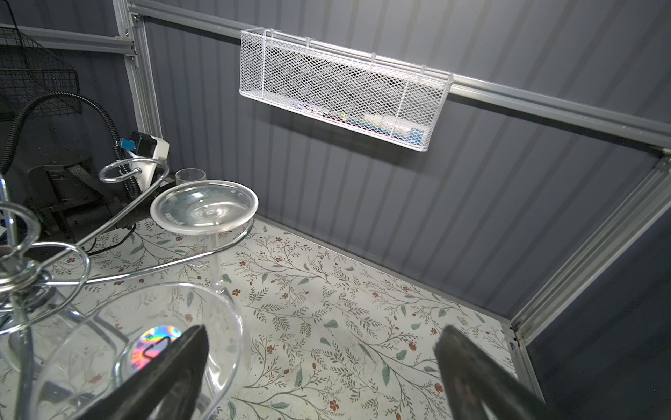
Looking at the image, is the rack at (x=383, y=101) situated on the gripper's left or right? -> right
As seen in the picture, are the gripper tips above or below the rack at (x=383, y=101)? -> below
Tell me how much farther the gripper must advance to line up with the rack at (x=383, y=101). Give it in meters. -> 0.393
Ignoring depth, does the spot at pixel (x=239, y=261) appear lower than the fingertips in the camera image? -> no
